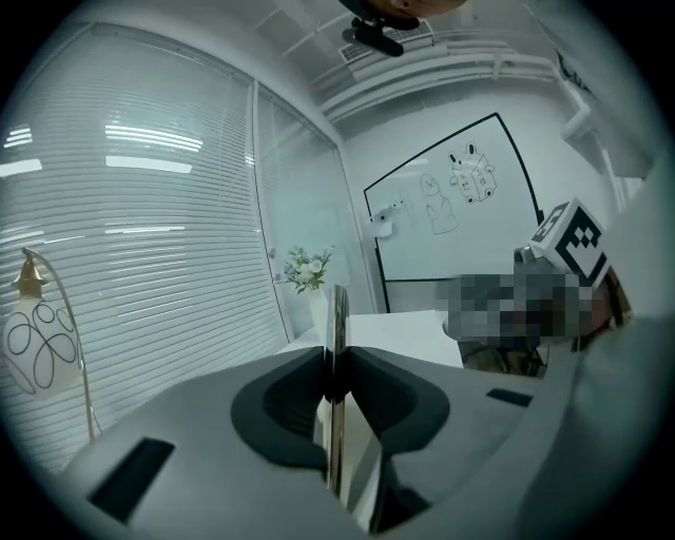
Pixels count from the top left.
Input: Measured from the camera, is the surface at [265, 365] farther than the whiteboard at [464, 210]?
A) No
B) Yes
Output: A
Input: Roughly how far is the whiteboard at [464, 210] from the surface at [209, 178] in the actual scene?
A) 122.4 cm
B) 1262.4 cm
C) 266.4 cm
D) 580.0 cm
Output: A
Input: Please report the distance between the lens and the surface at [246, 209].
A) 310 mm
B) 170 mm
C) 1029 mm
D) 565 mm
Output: D
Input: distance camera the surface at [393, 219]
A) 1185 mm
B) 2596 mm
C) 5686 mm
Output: A
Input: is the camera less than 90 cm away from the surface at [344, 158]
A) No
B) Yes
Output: A
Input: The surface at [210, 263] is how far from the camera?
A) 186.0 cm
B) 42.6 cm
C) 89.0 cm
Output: B
